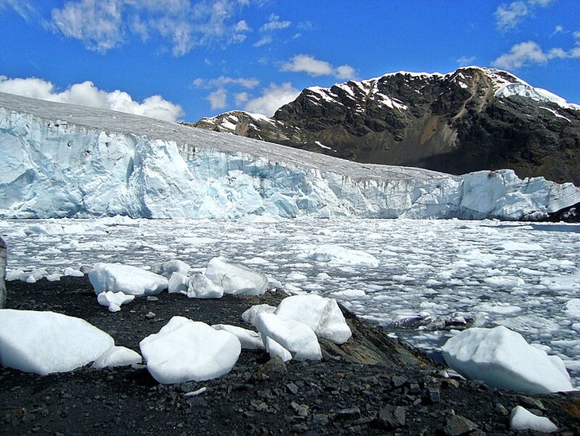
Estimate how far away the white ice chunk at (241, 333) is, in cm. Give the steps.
Edges: (211, 326), (262, 340)
Real span ≈ 33.7 cm
Span in pixels = √((262 − 211)² + (340 − 326)²) = 53 px
Focal length ≈ 410 px
Distance = focal length × real span / span in pixels = 410 × 33.7 / 53 = 260.7 cm
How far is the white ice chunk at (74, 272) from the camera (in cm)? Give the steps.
Edges: (62, 271), (83, 273)
Real span ≈ 26.9 cm
Span in pixels = √((83 − 62)² + (273 − 271)²) = 21 px
Distance = focal length × real span / span in pixels = 410 × 26.9 / 21 = 525.2 cm
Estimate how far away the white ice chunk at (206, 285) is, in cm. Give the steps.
Edges: (187, 289), (223, 289)
Real span ≈ 35.4 cm
Span in pixels = 223 − 187 = 36 px
Distance = focal length × real span / span in pixels = 410 × 35.4 / 36 = 403.2 cm
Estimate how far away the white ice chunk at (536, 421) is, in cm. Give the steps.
Edges: (509, 424), (557, 428)
Real span ≈ 18.5 cm
Span in pixels = √((557 − 509)² + (428 − 424)²) = 48 px
Distance = focal length × real span / span in pixels = 410 × 18.5 / 48 = 158.0 cm
